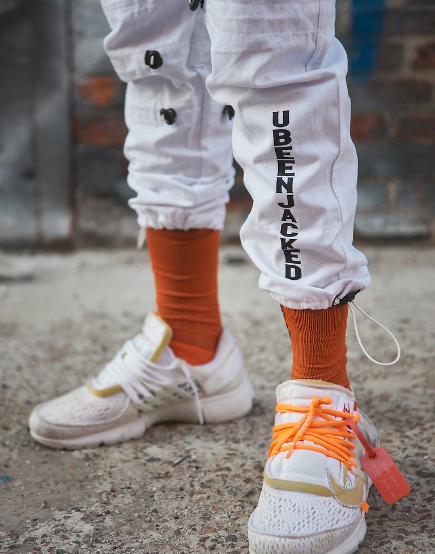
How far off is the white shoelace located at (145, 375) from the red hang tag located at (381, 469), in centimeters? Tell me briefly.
roughly 31.8 cm
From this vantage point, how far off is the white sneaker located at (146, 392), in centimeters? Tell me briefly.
113.6 cm.
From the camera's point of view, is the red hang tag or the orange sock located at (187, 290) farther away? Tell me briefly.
That's the orange sock.
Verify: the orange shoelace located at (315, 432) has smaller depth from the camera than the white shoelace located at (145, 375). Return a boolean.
True
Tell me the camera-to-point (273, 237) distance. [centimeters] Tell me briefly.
Depth: 93.7 cm.
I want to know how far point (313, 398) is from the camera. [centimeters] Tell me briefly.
The depth is 96.3 cm.
